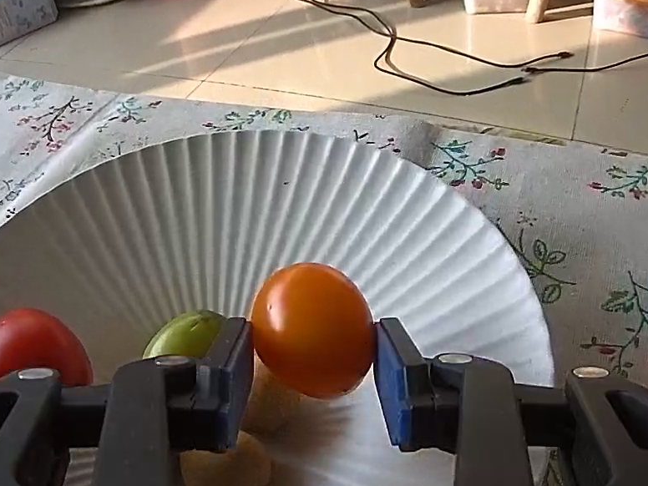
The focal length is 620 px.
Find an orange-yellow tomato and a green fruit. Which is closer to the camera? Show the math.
Orange-yellow tomato: pixel (314, 335), depth: about 13.6 cm
Green fruit: pixel (193, 331), depth: about 18.6 cm
Comparison: 13.6 < 18.6
Answer: orange-yellow tomato
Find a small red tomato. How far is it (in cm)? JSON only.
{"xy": [22, 338], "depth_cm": 15.8}
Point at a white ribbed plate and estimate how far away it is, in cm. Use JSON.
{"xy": [165, 229], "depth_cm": 23.0}
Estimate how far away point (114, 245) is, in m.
0.23
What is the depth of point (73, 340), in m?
0.17
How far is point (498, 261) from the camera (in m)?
0.18
